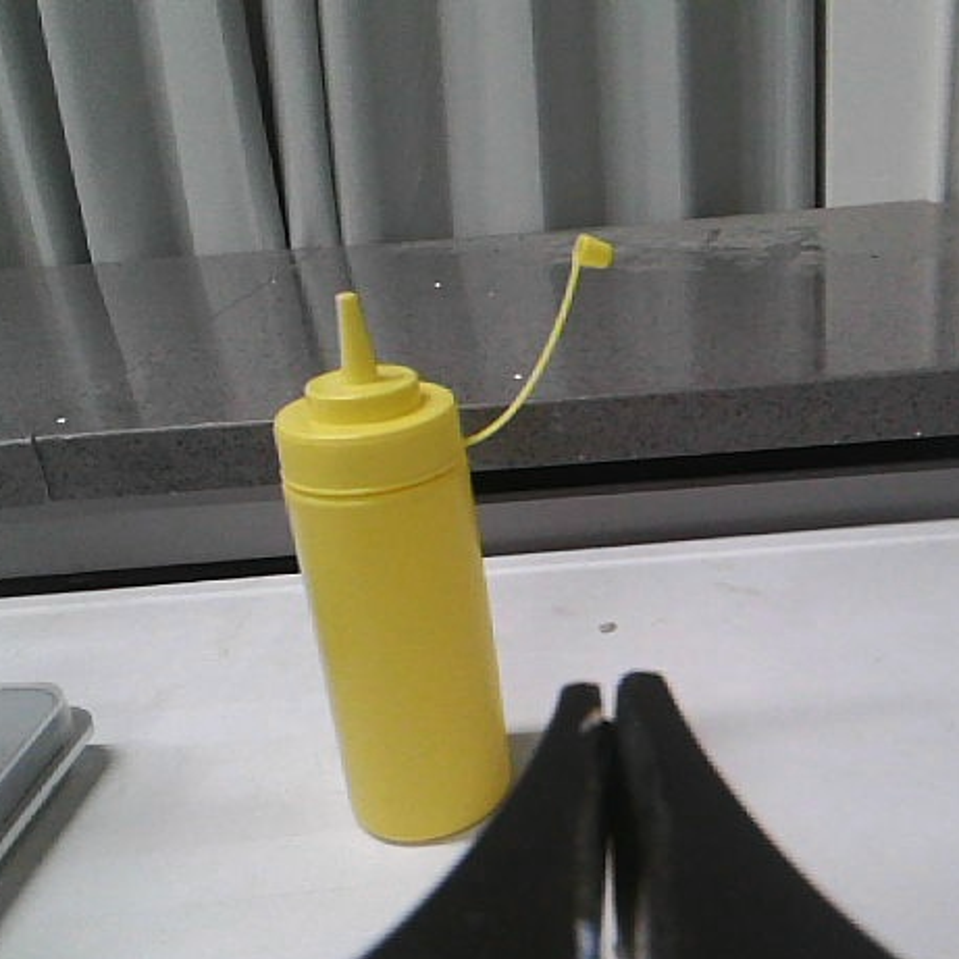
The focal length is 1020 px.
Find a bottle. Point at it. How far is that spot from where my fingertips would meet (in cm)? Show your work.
Where the fingertips would meet: pixel (637, 756), depth: about 11.7 cm
Bottle: pixel (375, 469), depth: about 32.5 cm
Ahead = object depth - fingertip depth = 32.5 - 11.7 = 20.8 cm
Right of the fingertips: about -7.8 cm
Down from the fingertips: about -3.4 cm
Distance = sqrt(ahead^2 + right^2 + down^2) = sqrt(20.8^2 + (-7.8)^2 + (-3.4)^2) = 22.5 cm
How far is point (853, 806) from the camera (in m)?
0.385
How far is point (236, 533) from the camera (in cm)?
59.7
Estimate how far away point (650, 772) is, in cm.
9.0
